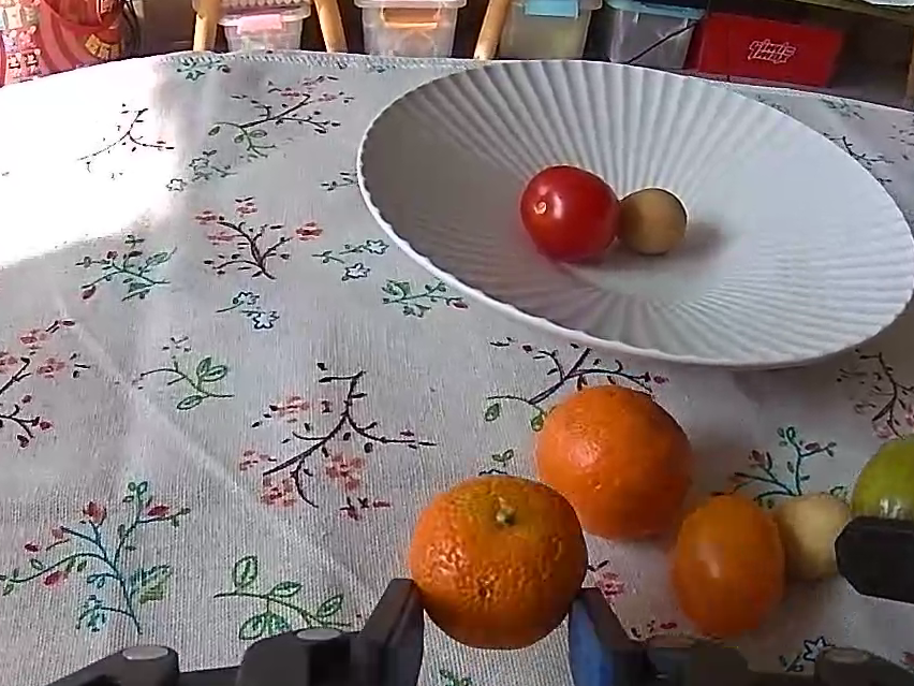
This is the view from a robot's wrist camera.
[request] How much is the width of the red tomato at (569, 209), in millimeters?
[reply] About 35 millimeters, judging by the image.
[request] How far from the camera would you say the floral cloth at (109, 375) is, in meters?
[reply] Approximately 0.242 meters.
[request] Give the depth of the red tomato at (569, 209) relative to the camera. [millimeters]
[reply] Looks like 276 millimeters.
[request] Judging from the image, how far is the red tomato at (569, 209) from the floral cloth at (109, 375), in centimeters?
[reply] 16.8 centimeters or so.
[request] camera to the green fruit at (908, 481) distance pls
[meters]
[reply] The depth is 0.168 meters.
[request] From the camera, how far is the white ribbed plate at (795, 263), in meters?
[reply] Roughly 0.287 meters.
